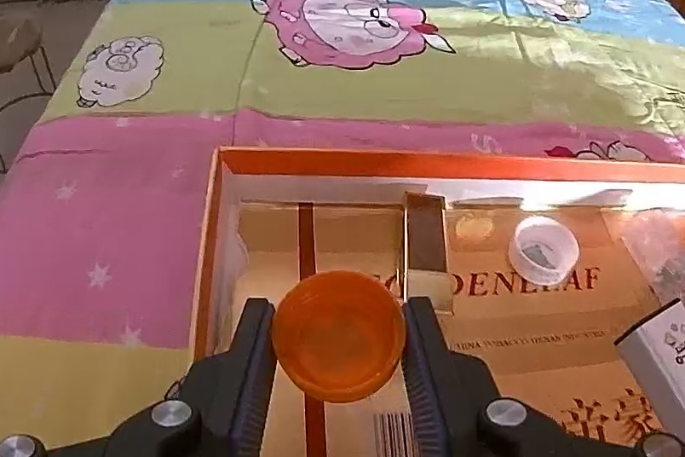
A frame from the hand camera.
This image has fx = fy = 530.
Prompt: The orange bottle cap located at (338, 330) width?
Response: 30 mm

